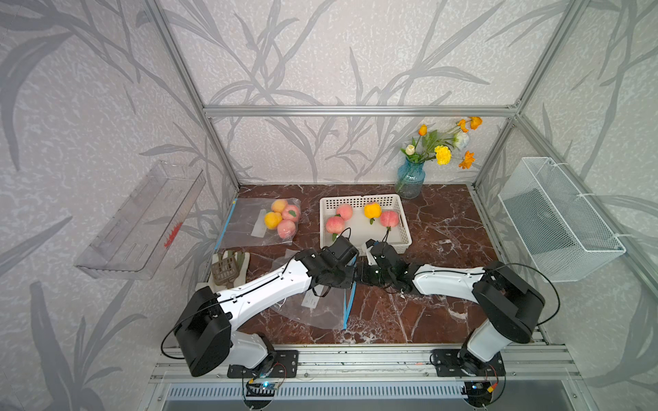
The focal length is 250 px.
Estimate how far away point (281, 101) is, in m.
0.95
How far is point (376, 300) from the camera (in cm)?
87.8
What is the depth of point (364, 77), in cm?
89.2
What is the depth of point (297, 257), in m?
0.57
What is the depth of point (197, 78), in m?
0.88
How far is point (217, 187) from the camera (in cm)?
111.3
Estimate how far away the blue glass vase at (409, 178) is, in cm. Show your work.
Real size ~ 12.0 cm
Endpoints: (396, 175), (422, 182)
Size in pixels = sqrt((422 - 396)**2 + (182 - 175)**2) = 27 px
Distance = focal length * real size / size in pixels = 250 * 12.0 / 27 = 111.1 cm
